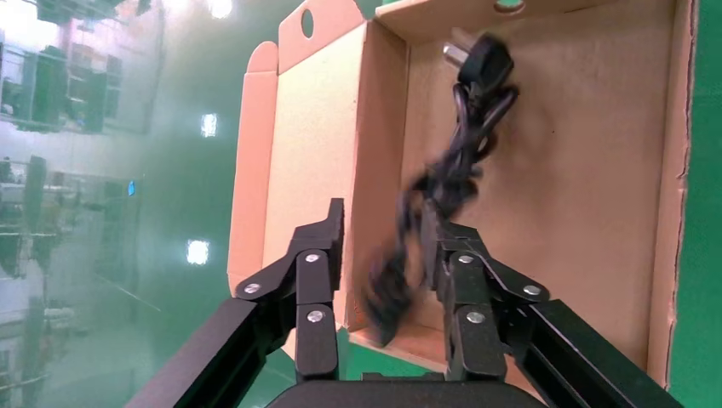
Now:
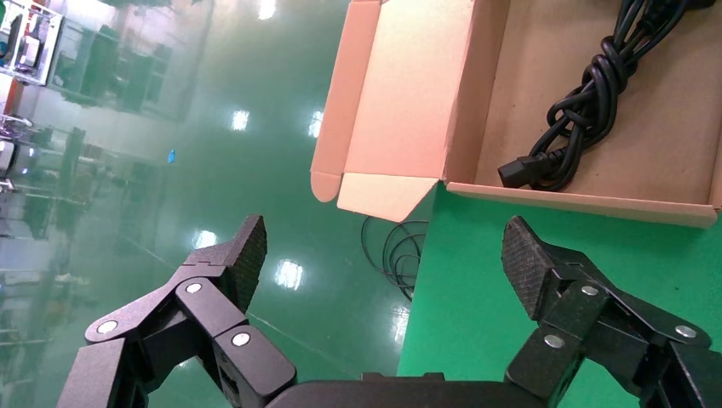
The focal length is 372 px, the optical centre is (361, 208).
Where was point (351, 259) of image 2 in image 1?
hidden
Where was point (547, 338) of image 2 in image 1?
on the gripper
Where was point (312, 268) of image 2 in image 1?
hidden
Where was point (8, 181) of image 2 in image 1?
out of view
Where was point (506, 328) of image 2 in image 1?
out of view
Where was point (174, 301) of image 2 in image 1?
on the gripper
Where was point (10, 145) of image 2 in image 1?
out of view
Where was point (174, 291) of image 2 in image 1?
on the gripper
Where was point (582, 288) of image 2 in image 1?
on the gripper
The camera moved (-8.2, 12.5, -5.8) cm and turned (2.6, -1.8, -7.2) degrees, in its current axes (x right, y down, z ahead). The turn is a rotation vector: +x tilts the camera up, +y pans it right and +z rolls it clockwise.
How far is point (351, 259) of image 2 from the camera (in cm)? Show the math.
Same point in image 1: hidden, so can't triangulate
Depth ~ 131.8 cm
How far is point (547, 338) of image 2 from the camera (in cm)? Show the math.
Same point in image 1: it moves with the camera, so can't triangulate
Depth ~ 8.4 cm
